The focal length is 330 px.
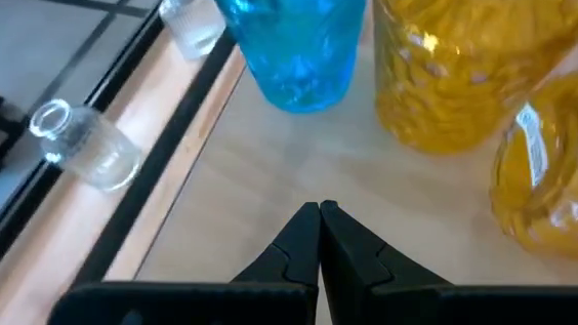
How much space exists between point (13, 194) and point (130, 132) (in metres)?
0.13

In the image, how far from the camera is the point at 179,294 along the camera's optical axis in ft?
0.11

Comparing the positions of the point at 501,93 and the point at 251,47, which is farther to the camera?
the point at 251,47

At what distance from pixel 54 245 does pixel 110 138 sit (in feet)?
0.41

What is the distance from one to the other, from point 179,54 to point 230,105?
28.5 centimetres

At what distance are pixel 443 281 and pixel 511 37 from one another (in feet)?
0.28

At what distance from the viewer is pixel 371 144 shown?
0.561ft

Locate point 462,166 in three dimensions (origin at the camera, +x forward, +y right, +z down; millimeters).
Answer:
(159, 84, 2)

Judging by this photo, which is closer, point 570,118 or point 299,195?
point 570,118

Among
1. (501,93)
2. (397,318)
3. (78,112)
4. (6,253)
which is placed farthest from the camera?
(6,253)

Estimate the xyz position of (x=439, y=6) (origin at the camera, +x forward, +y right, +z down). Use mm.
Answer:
(107, 49, -51)

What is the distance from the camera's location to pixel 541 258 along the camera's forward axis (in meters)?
0.14

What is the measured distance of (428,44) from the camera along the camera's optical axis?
4.36 inches

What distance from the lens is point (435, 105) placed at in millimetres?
134

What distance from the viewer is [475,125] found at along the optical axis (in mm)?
144

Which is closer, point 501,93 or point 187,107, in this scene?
point 501,93

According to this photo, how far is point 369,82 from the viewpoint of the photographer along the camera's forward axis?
18.8 cm

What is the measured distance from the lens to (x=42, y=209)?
0.35 metres

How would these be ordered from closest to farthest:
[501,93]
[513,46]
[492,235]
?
[513,46] < [501,93] < [492,235]

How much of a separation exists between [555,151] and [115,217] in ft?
0.53

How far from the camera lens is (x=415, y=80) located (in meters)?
0.13

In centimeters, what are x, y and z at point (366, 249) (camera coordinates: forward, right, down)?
(7.1, 1.7, 1.9)

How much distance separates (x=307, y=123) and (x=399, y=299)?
0.14 meters
